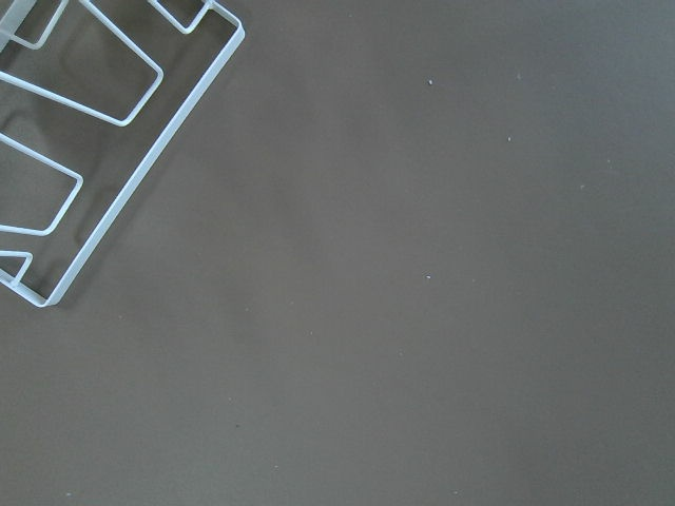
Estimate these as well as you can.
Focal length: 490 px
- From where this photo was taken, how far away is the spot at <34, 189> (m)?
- 0.327m
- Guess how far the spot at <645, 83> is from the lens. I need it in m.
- 0.335m
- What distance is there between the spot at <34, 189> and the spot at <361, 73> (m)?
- 0.232m
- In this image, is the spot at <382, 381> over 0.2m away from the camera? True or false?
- true
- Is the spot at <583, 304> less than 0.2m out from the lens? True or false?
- false
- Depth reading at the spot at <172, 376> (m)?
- 0.331m
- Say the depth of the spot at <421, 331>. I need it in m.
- 0.334m
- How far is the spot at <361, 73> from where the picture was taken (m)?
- 0.331m
